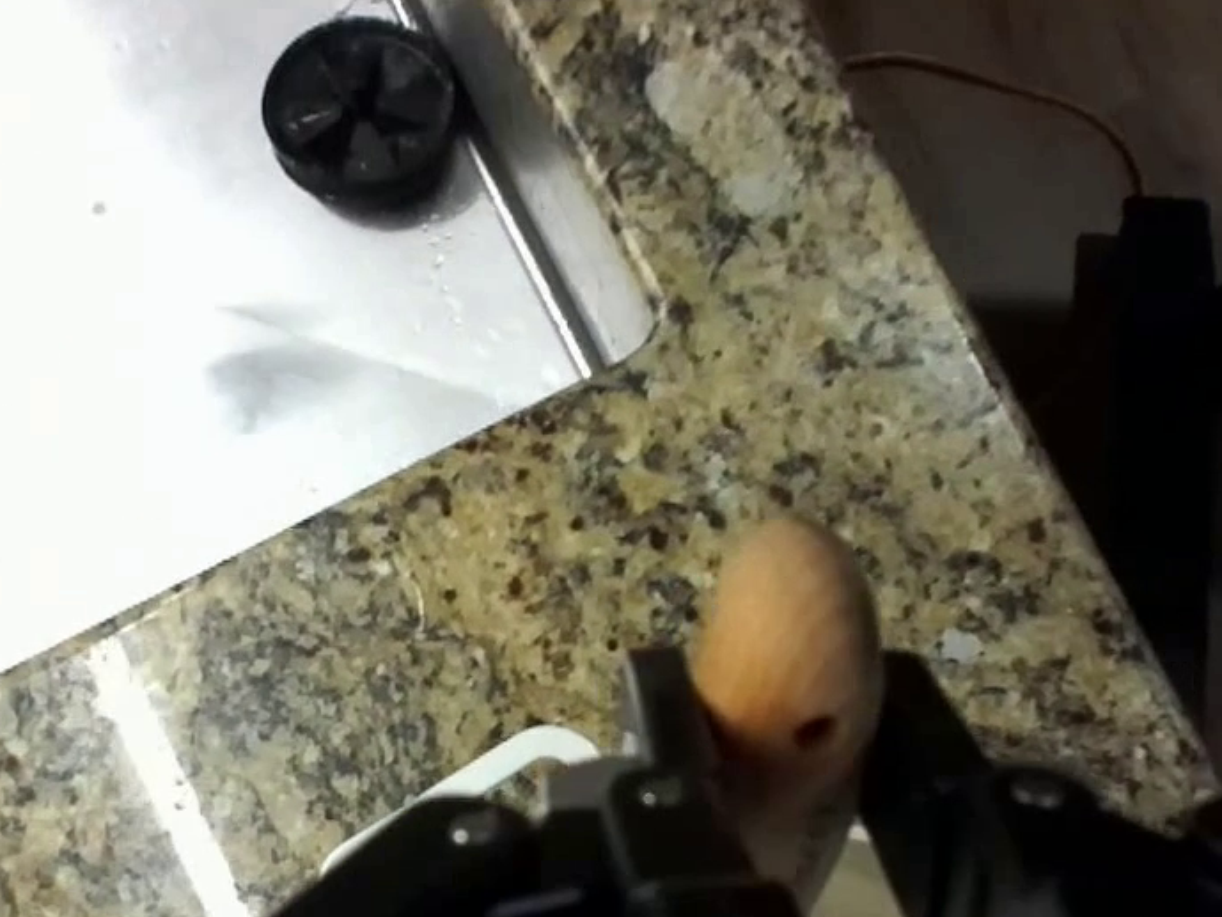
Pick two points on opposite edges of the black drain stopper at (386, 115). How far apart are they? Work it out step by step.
Real size: about 8.4 cm
Opposite edges: (263, 115), (456, 115)
Size in pixels = 456 - 263 = 193 px
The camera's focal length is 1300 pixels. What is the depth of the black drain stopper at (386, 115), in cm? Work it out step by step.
Distance = focal length * real size / size in pixels = 1300 * 8.4 / 193 = 56.6 cm
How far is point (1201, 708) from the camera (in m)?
1.220
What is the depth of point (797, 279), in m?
0.425
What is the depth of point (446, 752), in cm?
41.6
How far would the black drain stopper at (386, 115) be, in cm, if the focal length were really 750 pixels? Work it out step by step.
Distance = focal length * real size / size in pixels = 750 * 8.4 / 193 = 32.6 cm
